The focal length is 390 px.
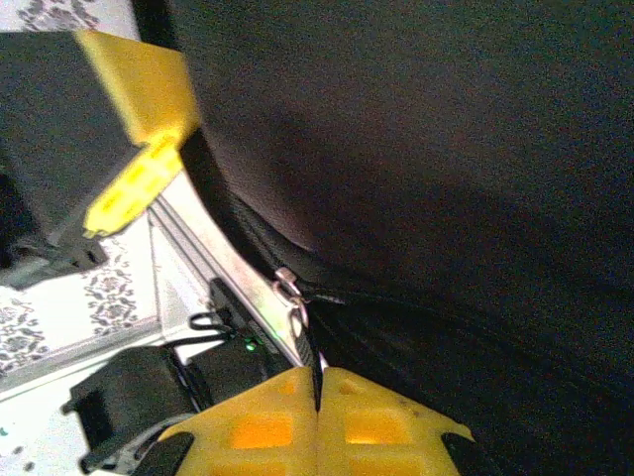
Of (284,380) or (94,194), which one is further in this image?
(94,194)

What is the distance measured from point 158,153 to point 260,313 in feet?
0.859

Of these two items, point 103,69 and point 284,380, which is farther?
point 103,69

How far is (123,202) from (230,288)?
28.8cm

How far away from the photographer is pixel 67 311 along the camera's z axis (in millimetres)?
579

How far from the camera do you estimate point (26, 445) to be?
0.270m

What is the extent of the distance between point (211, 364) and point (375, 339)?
0.879 feet

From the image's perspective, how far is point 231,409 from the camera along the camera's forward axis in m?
0.071

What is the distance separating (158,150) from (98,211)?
1.00 inches

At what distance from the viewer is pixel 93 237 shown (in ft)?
0.416

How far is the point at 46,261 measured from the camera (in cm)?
11.0

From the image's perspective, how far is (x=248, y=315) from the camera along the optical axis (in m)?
0.380

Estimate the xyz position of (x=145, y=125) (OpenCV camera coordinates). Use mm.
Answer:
(-48, -32, 107)

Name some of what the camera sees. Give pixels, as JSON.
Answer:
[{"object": "bag", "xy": [446, 149]}]

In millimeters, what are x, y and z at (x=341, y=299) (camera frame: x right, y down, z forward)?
(7, 16, 110)

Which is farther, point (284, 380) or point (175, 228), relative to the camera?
point (175, 228)

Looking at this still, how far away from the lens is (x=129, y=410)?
0.917ft

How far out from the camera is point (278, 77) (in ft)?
0.333
